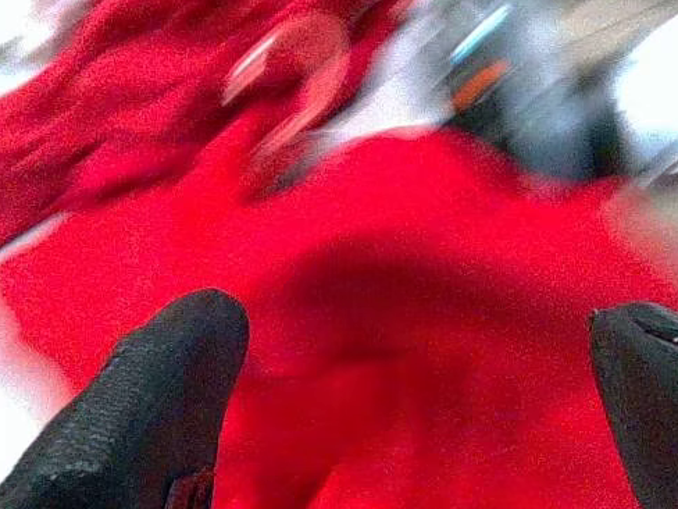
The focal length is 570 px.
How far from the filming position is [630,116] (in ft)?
0.844

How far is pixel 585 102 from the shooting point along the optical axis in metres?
0.272

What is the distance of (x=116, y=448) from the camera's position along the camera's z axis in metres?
0.059

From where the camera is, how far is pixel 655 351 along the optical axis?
7.8cm

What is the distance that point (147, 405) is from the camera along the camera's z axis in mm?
64

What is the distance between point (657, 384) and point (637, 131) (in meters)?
0.213

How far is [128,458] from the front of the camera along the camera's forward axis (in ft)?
0.199

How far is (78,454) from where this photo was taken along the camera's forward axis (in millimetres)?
58

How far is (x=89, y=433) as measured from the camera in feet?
0.198

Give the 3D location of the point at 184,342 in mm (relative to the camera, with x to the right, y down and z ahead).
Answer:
(-21, 12, 76)

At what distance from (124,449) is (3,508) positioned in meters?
0.012

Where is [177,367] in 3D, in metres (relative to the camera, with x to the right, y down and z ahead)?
(-0.020, 0.014, 0.071)

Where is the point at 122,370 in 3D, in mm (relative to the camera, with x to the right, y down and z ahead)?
(-26, 14, 69)

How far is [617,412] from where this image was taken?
9.1 cm
